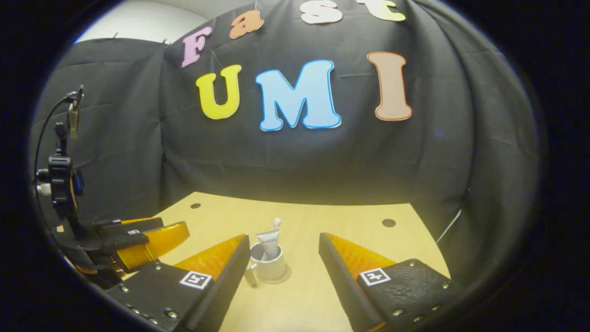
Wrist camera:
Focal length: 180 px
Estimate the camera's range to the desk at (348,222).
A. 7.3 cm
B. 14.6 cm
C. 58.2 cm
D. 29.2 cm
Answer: C
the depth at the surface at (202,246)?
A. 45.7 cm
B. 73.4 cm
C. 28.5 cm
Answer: A
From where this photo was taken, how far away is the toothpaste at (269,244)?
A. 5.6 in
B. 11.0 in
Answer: B
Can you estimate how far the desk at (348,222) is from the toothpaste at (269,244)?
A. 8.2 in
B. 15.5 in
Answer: B
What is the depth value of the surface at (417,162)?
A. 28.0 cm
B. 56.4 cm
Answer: B
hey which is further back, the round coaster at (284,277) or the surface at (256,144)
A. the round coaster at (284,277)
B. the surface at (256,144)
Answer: B
